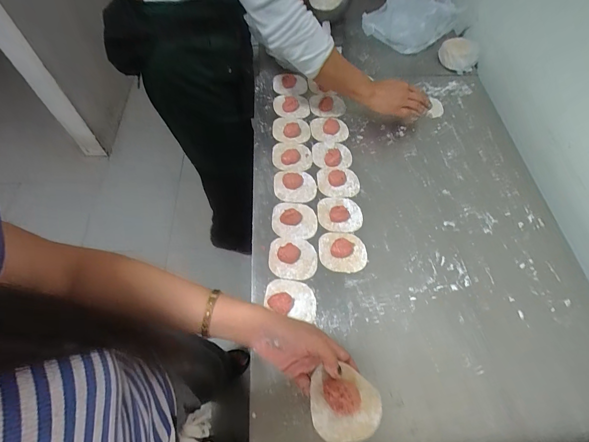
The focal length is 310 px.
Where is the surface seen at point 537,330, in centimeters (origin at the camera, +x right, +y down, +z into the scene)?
(40.5, 18.2, 51.7)

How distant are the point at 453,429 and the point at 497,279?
26.2 centimetres

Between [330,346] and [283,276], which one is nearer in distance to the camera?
[330,346]

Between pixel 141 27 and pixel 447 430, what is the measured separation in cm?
92.7

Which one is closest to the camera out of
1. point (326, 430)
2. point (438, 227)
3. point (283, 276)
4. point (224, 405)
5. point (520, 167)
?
point (326, 430)

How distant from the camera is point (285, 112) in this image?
0.735 meters

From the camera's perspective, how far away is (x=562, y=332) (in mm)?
516

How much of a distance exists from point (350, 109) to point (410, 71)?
1.001 feet

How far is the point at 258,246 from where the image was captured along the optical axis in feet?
1.884

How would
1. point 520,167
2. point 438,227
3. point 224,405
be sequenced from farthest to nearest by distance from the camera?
point 224,405, point 520,167, point 438,227

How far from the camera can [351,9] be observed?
2.906 ft

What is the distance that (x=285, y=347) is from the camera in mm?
348

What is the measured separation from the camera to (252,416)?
441 millimetres

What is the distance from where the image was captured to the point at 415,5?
0.826 m

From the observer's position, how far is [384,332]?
506mm

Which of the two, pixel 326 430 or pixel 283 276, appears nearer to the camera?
pixel 326 430

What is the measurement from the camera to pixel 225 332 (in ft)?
1.158

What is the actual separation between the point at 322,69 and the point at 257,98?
22.3 cm

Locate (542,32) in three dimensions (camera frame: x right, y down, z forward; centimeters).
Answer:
(60.9, -46.2, 76.1)

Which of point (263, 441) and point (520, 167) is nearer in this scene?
point (263, 441)

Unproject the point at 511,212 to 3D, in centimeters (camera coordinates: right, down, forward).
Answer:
(43.6, -1.8, 62.5)

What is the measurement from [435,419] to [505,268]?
0.960ft

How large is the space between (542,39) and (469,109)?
0.823ft
